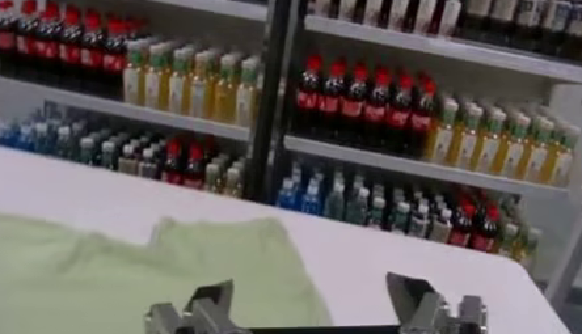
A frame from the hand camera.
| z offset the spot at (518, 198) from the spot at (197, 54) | 0.23 m |
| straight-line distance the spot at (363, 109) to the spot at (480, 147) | 0.38 m |
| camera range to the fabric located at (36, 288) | 0.39 m |
